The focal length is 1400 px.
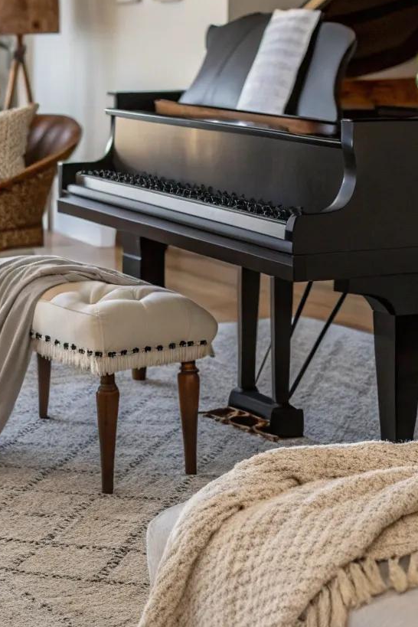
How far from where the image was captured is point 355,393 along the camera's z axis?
16.2 feet

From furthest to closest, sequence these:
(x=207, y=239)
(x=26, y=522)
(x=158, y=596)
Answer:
(x=207, y=239) > (x=26, y=522) > (x=158, y=596)

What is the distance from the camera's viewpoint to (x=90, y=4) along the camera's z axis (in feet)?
28.6

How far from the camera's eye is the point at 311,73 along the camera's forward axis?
4.34 m

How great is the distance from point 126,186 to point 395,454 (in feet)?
8.22

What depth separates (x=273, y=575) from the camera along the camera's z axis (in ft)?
6.66

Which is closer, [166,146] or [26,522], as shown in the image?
[26,522]

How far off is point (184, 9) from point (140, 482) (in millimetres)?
4428

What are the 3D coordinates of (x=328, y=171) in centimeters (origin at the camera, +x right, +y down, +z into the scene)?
(33, -39, 389)

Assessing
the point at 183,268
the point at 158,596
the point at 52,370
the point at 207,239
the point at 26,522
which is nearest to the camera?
the point at 158,596

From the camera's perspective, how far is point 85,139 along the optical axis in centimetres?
892

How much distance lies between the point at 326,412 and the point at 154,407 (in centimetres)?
58

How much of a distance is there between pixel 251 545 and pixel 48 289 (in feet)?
6.58

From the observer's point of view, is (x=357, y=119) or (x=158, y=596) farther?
(x=357, y=119)

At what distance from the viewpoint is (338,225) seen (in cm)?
371

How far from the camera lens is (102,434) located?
3711 millimetres

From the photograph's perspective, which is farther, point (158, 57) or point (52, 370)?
point (158, 57)

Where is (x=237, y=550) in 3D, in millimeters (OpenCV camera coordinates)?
(43, 355, 2094)

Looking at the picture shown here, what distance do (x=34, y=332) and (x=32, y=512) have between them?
580 millimetres

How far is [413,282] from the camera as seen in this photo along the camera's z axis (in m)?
3.82

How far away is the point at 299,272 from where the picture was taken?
3.66 meters

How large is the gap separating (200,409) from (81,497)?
3.33 ft

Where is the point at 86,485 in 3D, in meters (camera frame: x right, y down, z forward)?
(-0.33, 0.47, 3.80)
